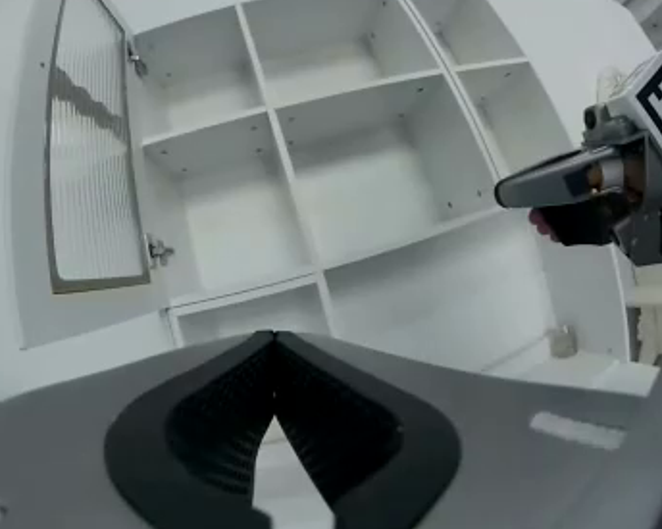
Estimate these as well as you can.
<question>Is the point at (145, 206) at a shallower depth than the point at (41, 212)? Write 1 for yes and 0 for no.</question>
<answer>0</answer>
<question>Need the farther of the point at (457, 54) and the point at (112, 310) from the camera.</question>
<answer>the point at (457, 54)</answer>
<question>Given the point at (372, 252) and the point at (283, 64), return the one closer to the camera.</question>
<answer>the point at (372, 252)</answer>
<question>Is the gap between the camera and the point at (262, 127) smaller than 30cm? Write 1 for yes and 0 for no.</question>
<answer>0</answer>
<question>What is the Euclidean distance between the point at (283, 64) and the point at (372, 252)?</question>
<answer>62.9cm</answer>
